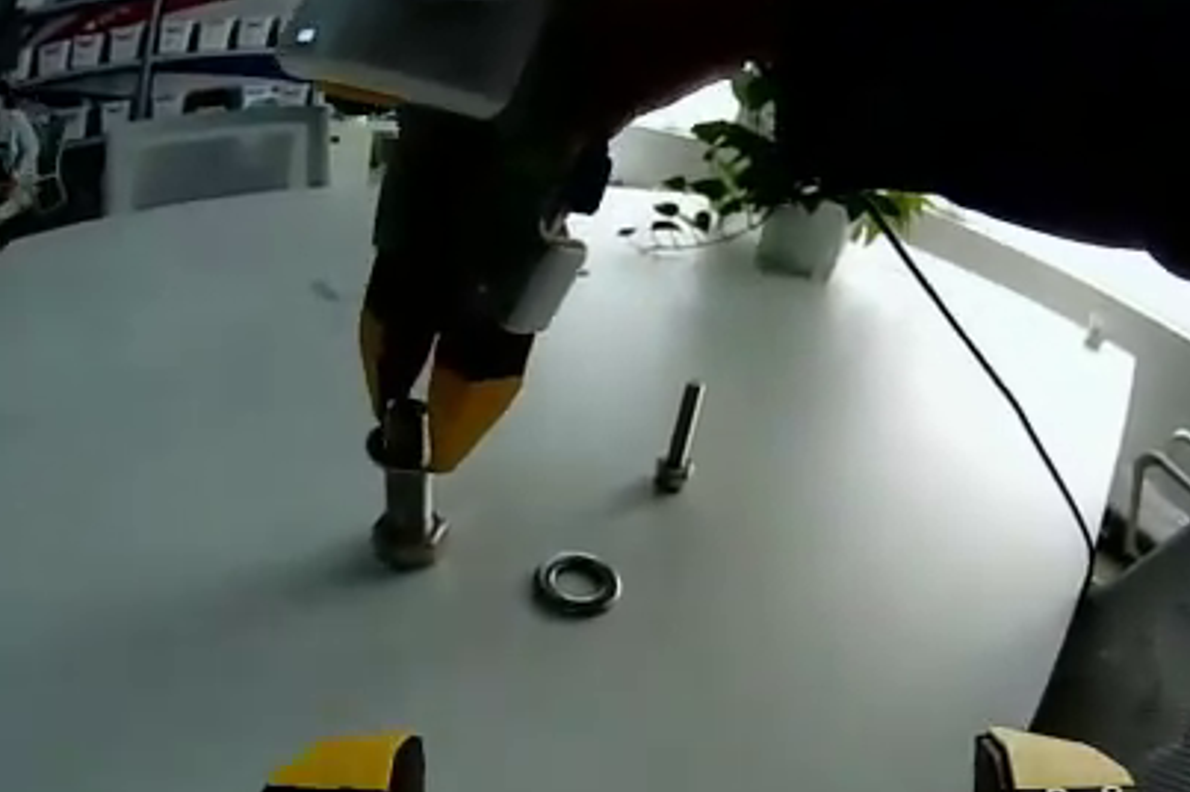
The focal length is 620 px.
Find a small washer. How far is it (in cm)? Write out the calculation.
Location: (571, 562)
Edges: (535, 585), (621, 585)
Size in the image = 621 - 535 = 86 px
True size ≈ 3.6 cm
Distance = focal length * true size / size in the image = 620 * 3.6 / 86 = 26.0 cm
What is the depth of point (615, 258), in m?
0.76
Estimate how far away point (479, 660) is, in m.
0.21
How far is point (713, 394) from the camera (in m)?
0.47
